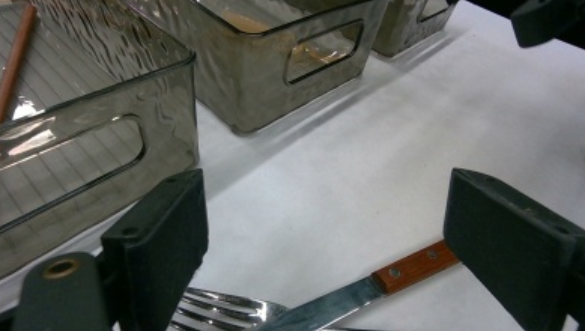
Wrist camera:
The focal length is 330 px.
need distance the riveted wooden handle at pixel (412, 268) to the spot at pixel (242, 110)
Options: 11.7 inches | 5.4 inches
5.4 inches
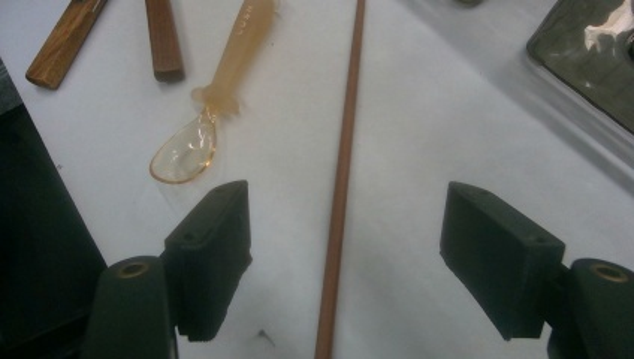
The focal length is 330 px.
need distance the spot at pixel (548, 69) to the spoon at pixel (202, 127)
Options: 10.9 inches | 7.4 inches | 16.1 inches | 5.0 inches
7.4 inches
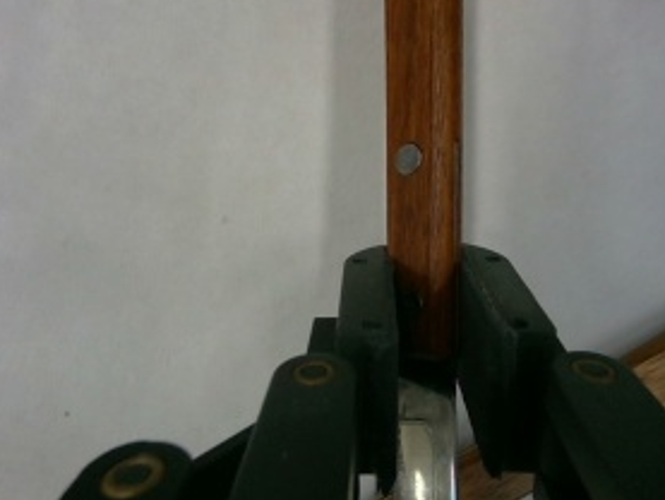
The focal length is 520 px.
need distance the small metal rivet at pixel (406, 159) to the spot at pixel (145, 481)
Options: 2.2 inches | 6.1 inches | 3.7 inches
2.2 inches
